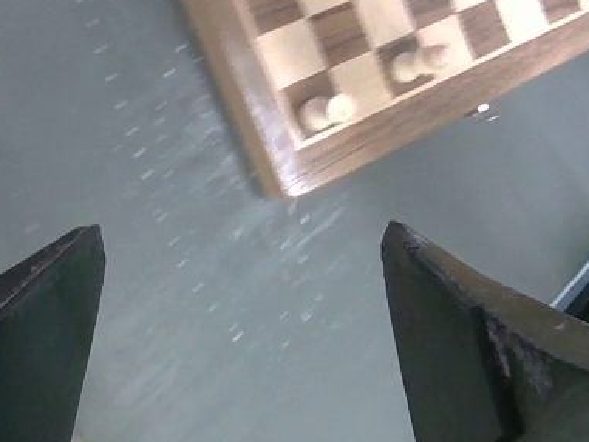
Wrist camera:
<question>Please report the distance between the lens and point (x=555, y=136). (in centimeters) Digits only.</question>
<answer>41.9</answer>
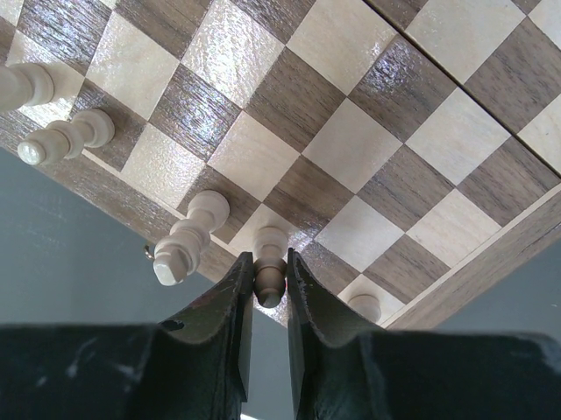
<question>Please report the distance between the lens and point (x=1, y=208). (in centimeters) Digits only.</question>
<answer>20.7</answer>
